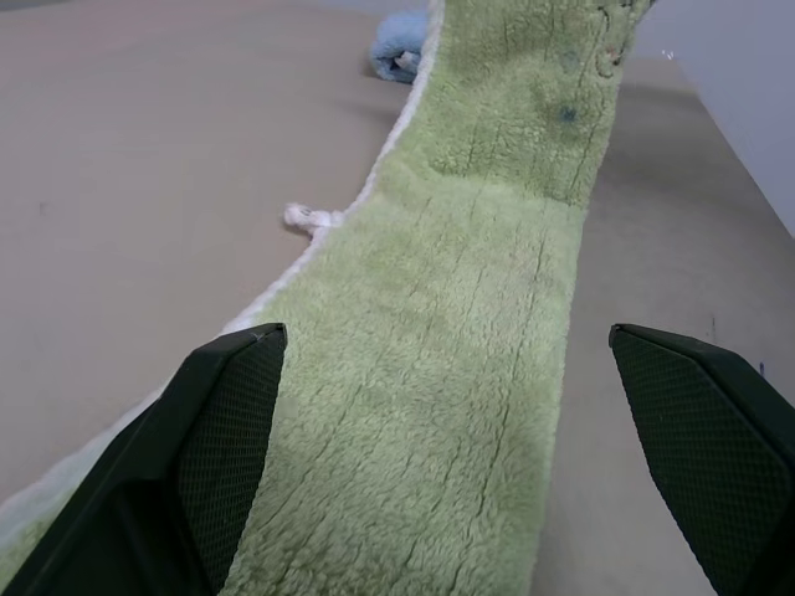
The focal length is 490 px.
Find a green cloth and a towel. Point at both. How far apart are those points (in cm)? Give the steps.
Green cloth: at (426, 316), depth ≈ 17.9 cm
Towel: at (395, 50), depth ≈ 42.2 cm
Gap in the image plane ≈ 22.3 cm
Depth gap = 42.2 - 17.9 = 24.3 cm
Total distance = √(gap in the image plane² + depth gap²) = √(22.3² + 24.3²) = 33.0 cm
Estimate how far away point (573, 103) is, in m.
0.246
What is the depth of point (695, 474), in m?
0.075
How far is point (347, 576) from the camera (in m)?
0.107
